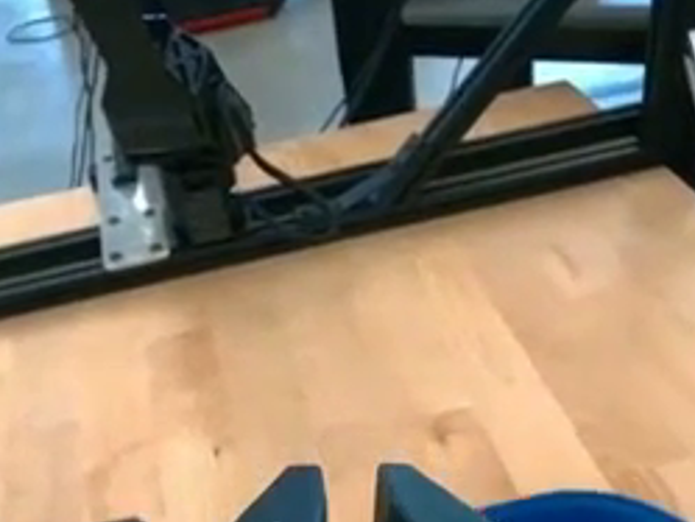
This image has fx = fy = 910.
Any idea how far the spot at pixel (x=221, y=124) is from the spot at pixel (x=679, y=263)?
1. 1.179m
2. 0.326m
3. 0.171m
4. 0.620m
2
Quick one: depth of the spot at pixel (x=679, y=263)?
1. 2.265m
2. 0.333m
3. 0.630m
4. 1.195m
3
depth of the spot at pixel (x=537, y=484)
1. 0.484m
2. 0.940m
1
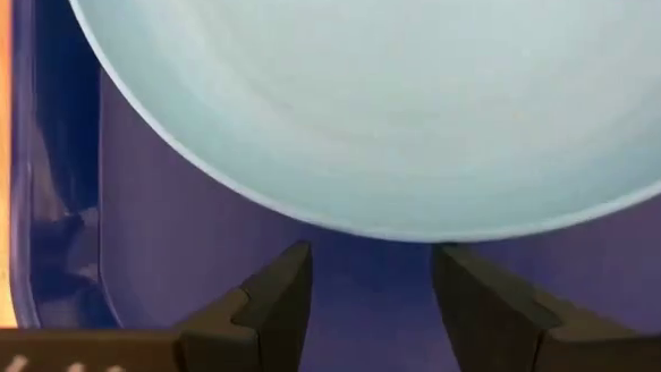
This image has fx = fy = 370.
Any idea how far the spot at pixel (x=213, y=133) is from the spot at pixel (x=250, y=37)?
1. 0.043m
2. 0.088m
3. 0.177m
1
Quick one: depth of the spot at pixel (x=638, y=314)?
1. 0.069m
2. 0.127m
2
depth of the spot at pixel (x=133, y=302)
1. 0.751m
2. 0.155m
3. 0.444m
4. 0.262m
2
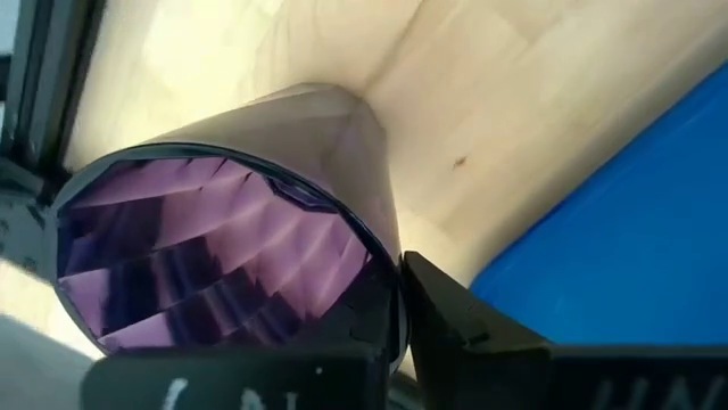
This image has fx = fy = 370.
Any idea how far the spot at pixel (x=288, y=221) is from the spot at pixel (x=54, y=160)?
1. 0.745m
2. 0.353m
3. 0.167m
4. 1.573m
3
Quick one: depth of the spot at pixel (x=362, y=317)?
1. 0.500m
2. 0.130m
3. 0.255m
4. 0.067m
4
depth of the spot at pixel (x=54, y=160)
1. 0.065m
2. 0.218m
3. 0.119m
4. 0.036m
2
